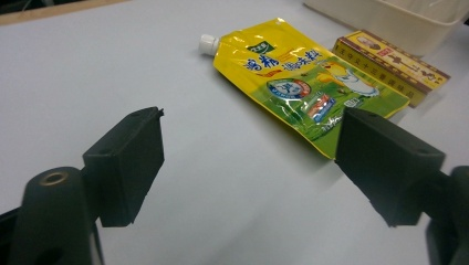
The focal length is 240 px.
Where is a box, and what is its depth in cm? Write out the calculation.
Position in the image: (392, 63)
Opposite edges: (346, 35), (430, 91)
Size in the image = √((430 − 346)² + (91 − 35)²) = 101 px
Actual size ≈ 11.8 cm
Depth = focal length × actual size ÷ size in the image = 240 × 11.8 ÷ 101 = 28.0 cm
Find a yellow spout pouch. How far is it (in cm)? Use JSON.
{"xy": [301, 77], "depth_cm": 24.7}
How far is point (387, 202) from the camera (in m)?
0.08
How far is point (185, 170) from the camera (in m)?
0.18
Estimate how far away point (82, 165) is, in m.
0.18
